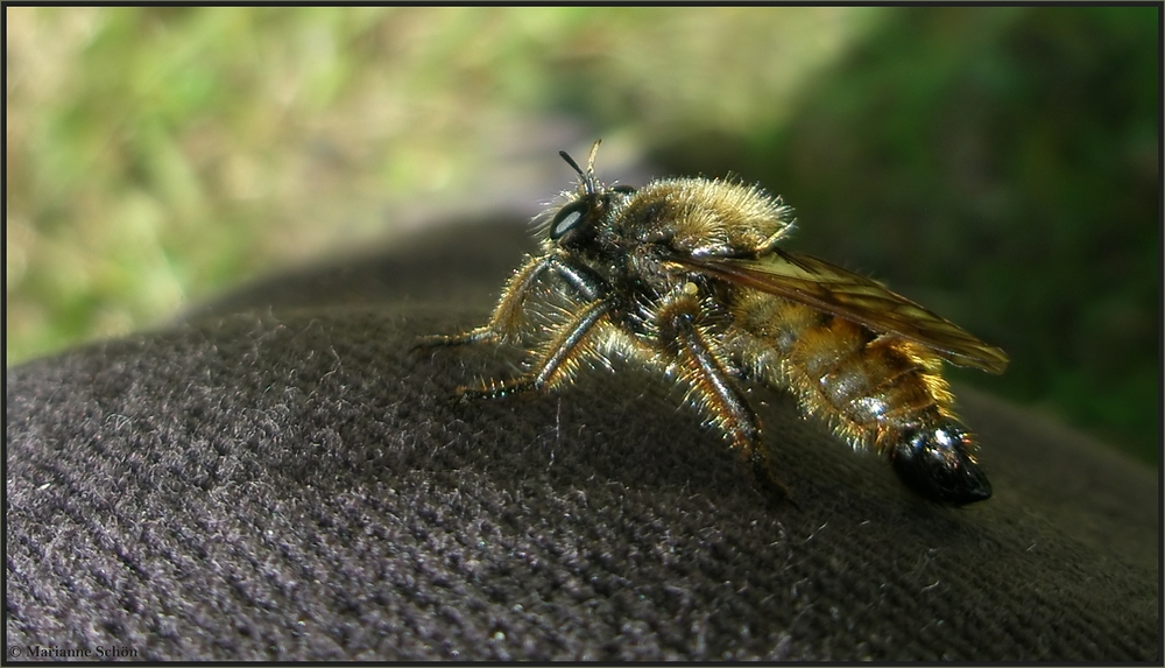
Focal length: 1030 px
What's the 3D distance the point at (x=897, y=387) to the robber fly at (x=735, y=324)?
Around 0.3 in.

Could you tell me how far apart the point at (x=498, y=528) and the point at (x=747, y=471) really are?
roughly 0.4 in

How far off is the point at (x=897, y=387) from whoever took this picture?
It's roughly 1.7 in from the lens.

